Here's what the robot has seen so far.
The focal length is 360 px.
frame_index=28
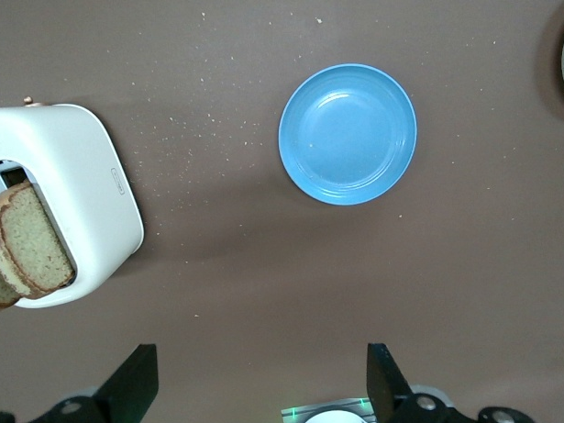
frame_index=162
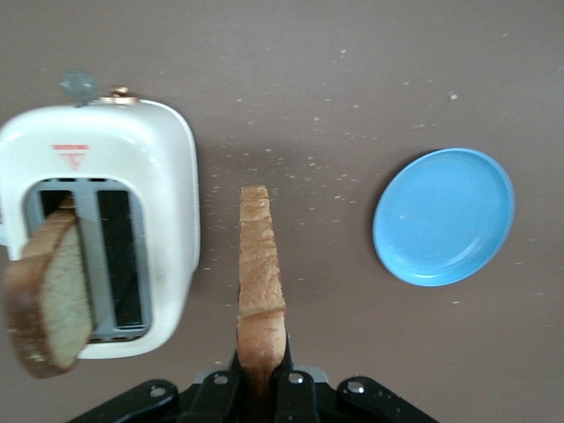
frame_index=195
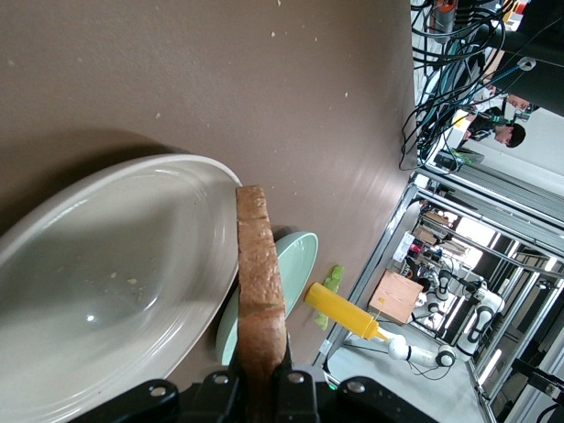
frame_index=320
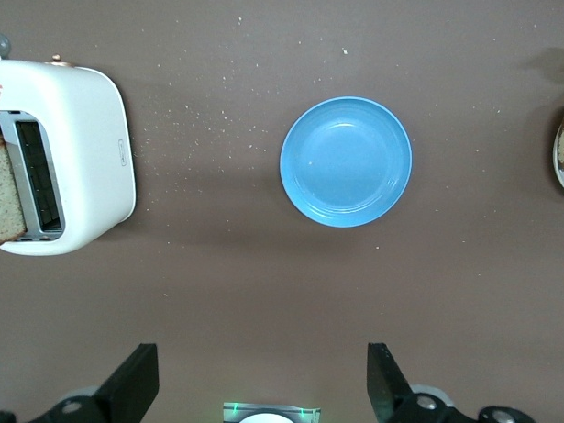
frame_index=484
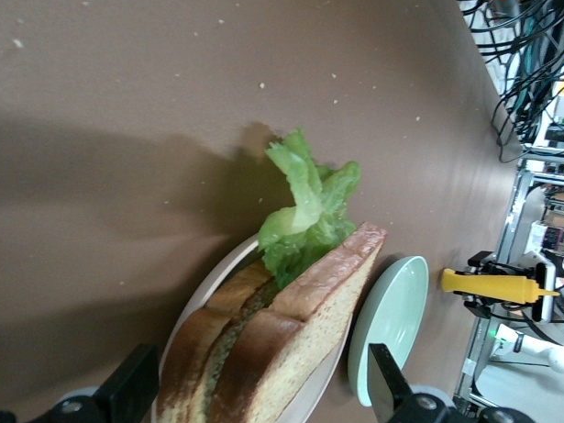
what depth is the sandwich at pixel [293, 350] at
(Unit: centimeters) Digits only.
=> 16.9
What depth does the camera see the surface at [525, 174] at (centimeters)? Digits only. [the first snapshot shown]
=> 55.9
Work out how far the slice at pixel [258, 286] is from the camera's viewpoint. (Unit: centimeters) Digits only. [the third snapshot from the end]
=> 14.1
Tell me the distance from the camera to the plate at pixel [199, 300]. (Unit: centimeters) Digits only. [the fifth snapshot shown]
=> 18.4
